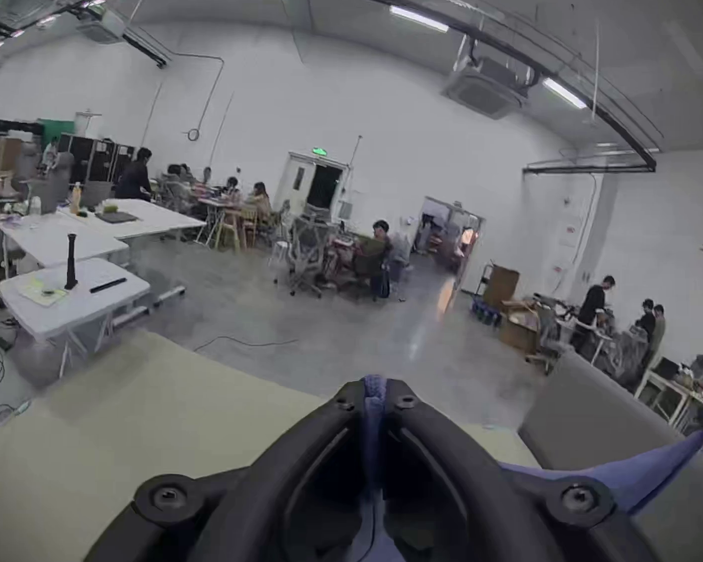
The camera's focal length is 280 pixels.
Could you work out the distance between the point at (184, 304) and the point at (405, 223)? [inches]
216.9 in
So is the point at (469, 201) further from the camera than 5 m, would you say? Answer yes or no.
yes
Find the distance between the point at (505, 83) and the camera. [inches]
100.6 in
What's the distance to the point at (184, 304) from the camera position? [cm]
240.6 cm
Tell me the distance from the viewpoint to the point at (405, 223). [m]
6.788 m
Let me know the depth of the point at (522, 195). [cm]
659.1 cm
